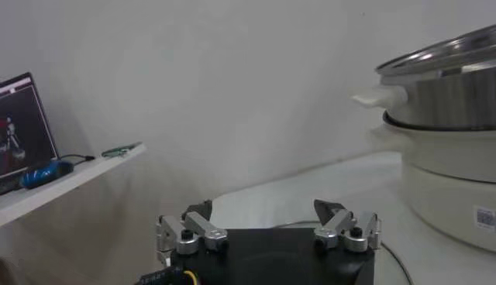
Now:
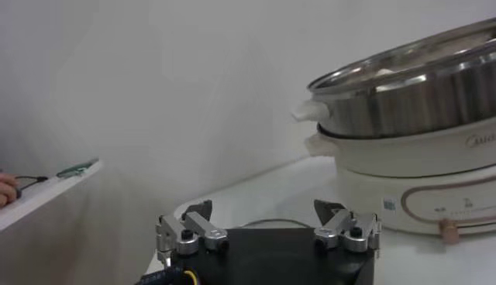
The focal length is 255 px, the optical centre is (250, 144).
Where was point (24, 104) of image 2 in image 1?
[77, 84]
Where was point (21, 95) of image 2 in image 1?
[75, 76]
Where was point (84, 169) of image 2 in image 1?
[127, 151]
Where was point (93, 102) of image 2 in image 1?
[139, 84]
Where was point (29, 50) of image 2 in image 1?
[84, 32]
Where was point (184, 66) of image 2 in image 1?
[231, 50]
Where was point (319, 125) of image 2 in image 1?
[386, 114]
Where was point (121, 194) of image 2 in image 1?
[160, 179]
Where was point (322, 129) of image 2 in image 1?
[391, 119]
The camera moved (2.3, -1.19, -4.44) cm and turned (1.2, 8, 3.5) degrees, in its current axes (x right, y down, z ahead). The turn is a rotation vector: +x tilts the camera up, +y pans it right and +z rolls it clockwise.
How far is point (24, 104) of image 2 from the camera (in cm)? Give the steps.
Match in image 1: (77, 84)
Lens distortion: small
With the camera's turn undone = (77, 84) rotated by (-1.2, -8, -3.5) degrees = (16, 96)
Parallax in x = 16 - 24 = -8 px, too small to triangulate
Depth: about 66.1 cm
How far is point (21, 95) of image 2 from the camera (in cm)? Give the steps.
Match in image 1: (75, 76)
Lens distortion: small
With the camera's turn undone = (75, 76) rotated by (-1.2, -8, -3.5) degrees = (14, 87)
Parallax in y = 87 - 95 = -8 px, too small to triangulate
Depth: about 65.5 cm
